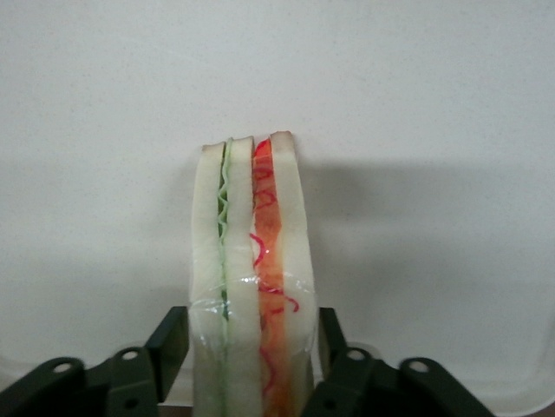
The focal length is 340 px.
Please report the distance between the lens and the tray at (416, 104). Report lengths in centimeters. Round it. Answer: 17
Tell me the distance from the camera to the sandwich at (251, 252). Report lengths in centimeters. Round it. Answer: 13
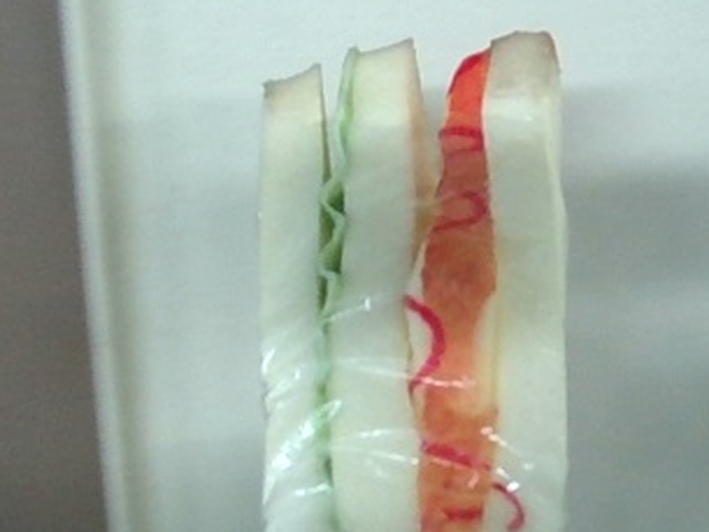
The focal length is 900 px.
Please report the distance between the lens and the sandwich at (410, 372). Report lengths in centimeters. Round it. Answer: 10
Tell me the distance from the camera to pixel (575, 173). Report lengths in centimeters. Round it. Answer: 22
